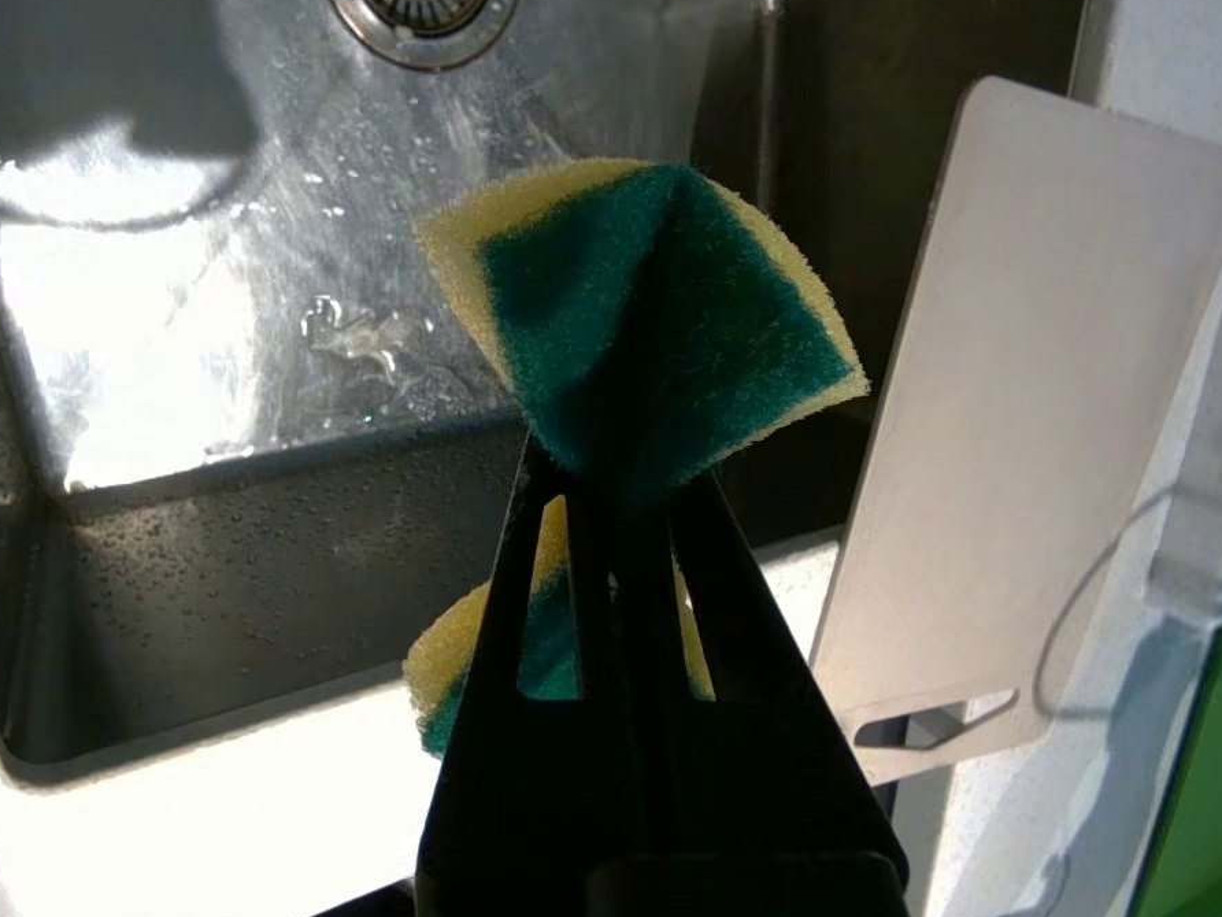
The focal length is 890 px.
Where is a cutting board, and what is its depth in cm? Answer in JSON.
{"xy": [1084, 219], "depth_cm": 42.9}
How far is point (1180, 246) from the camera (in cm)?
46.8
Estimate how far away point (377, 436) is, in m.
0.54
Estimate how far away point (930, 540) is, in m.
0.46
